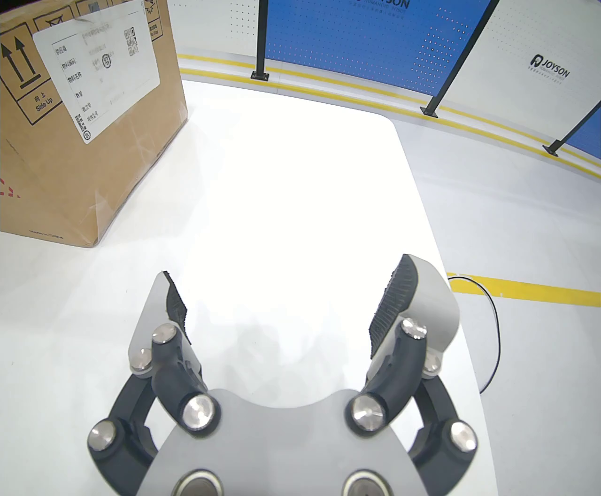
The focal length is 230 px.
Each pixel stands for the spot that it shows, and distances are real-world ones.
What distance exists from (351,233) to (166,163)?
9.46 inches

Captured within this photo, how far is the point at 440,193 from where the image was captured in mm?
1328

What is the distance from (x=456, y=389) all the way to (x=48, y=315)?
337mm

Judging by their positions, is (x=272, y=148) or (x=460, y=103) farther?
(x=460, y=103)

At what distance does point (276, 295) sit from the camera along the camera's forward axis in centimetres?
20.5

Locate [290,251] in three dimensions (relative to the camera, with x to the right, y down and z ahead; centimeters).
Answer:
(-0.2, 0.5, 23.4)

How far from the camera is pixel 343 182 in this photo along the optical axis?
30.4 centimetres

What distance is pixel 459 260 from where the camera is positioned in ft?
3.423

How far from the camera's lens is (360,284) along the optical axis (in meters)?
0.222

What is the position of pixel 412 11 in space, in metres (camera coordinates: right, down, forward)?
(0.833, -1.637, 1.402)

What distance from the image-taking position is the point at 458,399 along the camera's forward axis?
17.7 cm

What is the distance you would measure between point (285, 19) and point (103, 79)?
202.9 cm

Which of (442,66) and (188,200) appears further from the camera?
(442,66)

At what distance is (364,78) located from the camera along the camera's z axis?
1803mm

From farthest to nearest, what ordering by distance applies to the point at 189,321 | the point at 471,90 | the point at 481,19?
the point at 471,90, the point at 481,19, the point at 189,321

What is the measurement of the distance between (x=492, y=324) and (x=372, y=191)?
0.977 m

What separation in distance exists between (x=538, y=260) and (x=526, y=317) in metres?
0.502

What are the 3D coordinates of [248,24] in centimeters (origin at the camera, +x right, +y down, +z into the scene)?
(-32.2, -165.8, 157.0)

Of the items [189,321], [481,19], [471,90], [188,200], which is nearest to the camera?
[189,321]

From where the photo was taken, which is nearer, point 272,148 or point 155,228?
point 155,228

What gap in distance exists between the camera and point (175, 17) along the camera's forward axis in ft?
5.051

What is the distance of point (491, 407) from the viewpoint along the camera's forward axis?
676 mm

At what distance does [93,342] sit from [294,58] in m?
2.235
